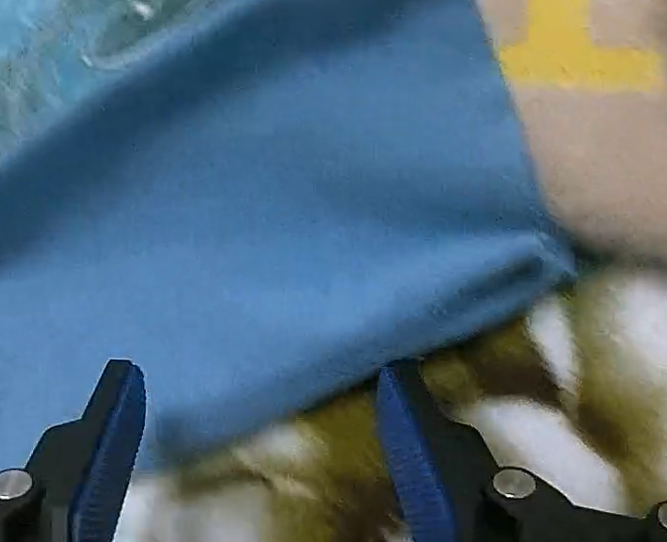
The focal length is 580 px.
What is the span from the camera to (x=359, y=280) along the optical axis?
13.2 cm

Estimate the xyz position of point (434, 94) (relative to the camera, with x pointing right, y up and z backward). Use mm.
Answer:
(24, 40, -127)

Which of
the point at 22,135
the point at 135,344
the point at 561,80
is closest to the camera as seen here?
the point at 561,80

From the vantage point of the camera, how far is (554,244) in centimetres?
12.1

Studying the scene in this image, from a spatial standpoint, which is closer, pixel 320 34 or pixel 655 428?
pixel 655 428

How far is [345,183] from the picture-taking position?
13.3cm

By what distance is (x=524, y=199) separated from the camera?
0.397 ft

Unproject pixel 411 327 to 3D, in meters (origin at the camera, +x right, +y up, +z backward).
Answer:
(0.017, -0.012, -0.126)

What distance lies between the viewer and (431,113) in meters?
0.126

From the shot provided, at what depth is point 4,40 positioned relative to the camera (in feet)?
0.899

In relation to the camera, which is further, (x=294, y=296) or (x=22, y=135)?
(x=22, y=135)

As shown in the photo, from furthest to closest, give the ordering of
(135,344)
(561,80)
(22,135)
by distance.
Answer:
(22,135)
(135,344)
(561,80)

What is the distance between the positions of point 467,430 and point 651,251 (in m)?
0.059

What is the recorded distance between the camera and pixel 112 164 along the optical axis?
148 millimetres

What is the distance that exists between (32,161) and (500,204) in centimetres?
12.8

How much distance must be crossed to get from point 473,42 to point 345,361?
0.079 metres

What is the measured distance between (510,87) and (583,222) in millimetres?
36

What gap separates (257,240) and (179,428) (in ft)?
0.169

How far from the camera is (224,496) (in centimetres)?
13.1

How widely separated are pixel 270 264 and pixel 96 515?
7.6 centimetres

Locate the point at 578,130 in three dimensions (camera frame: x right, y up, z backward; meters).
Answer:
(0.056, 0.030, -0.119)

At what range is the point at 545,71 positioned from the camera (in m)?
0.127

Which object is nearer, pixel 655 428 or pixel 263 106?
pixel 655 428
